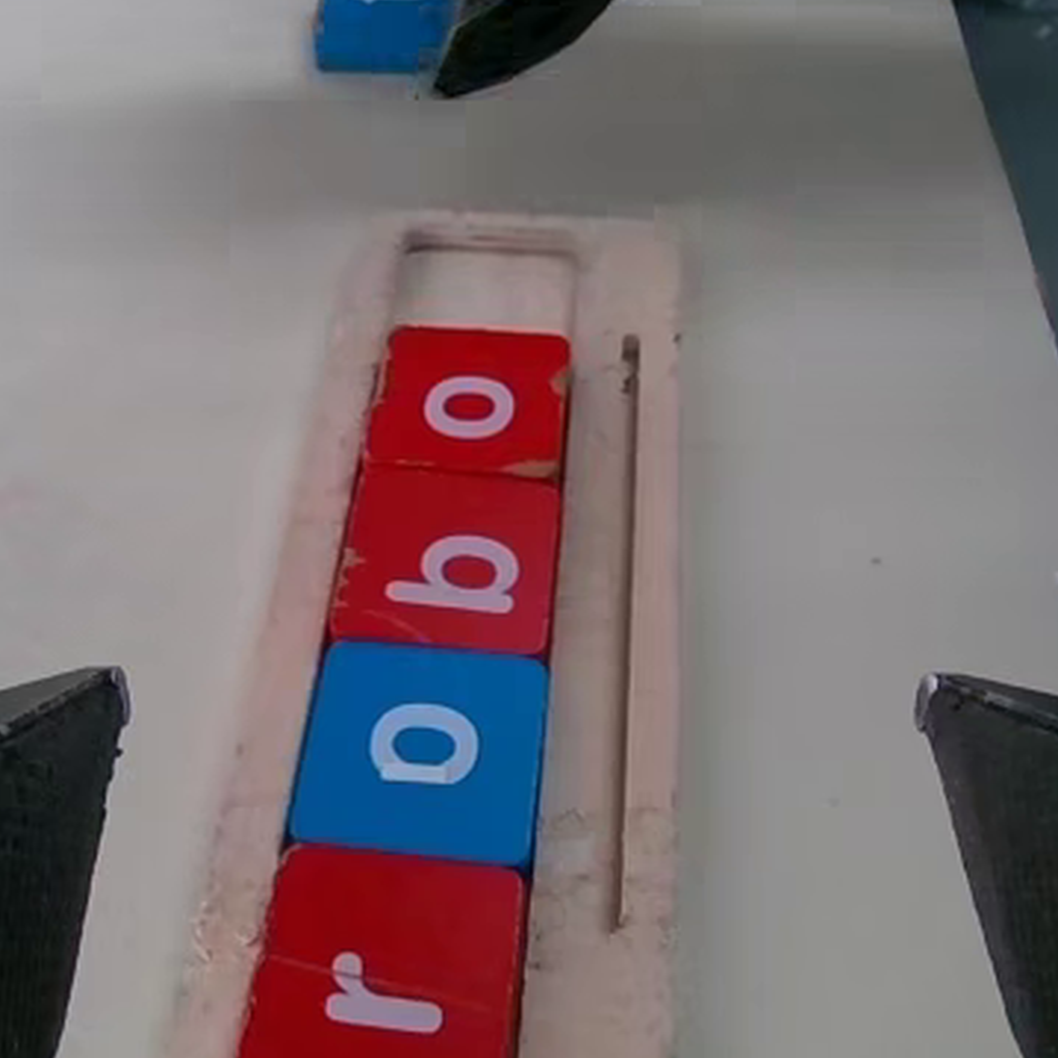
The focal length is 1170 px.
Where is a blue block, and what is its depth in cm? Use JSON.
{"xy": [422, 758], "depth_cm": 15.2}
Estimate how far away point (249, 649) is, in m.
0.176
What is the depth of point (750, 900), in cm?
15.0
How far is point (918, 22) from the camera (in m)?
0.264
